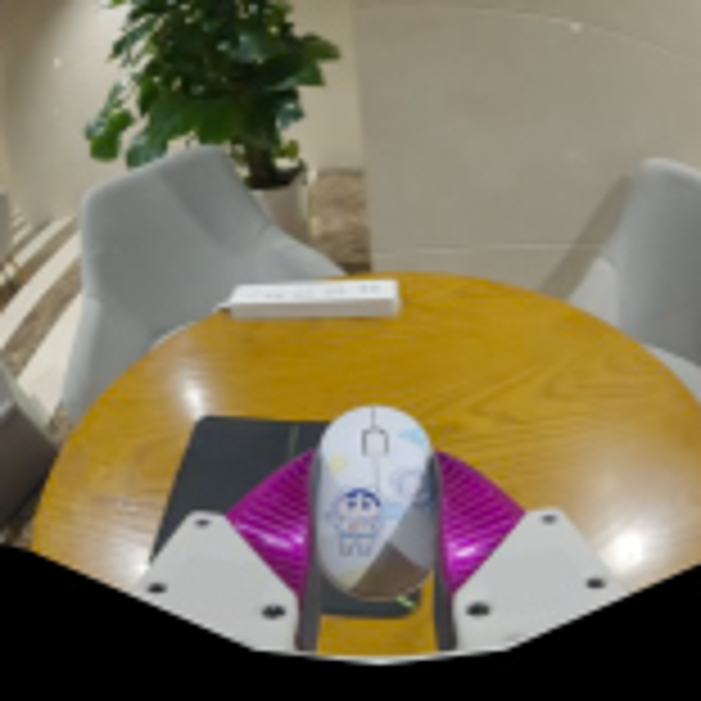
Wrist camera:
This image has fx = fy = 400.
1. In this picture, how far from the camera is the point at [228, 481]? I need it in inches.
14.7 in.
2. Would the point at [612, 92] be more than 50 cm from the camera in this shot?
Yep.
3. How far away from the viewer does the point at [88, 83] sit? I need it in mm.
2673 mm.
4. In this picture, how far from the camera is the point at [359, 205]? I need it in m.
2.926 m.
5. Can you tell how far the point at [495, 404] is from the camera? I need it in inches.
16.0 in.
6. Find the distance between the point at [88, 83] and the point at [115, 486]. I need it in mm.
4463 mm.
